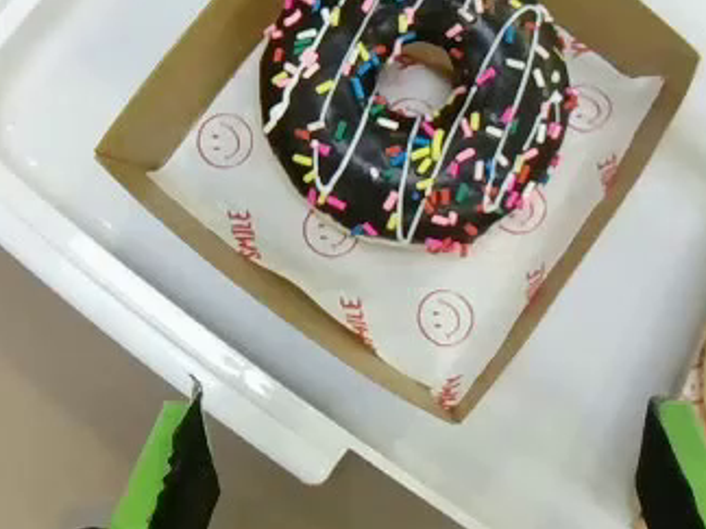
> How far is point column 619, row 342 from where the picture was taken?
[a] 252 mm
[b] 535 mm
a
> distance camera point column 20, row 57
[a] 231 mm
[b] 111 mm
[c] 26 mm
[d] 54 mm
a
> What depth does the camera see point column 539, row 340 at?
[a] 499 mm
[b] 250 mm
b
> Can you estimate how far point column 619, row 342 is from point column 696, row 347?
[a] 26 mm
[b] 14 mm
a
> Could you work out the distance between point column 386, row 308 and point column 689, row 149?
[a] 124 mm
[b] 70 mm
a
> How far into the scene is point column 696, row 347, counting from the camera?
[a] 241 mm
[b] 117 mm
a
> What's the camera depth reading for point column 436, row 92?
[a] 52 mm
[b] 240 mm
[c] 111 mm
b
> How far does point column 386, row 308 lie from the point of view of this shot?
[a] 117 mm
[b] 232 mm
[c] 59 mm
b
